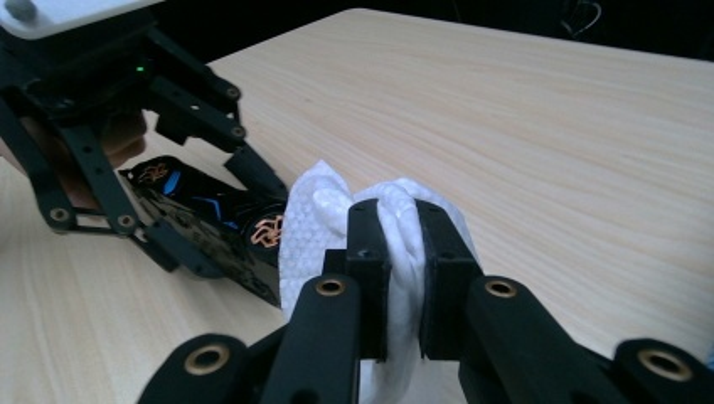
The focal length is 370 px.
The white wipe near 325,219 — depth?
It's 10.3 centimetres away.

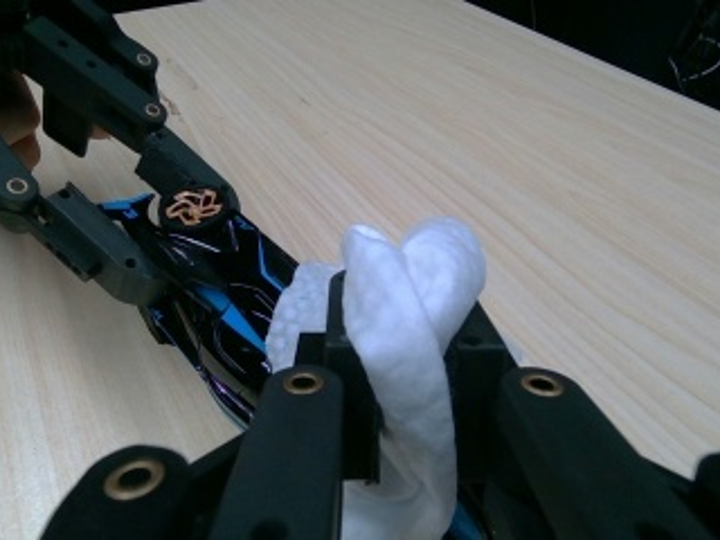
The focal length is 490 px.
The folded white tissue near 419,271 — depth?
It's 8.5 centimetres away.

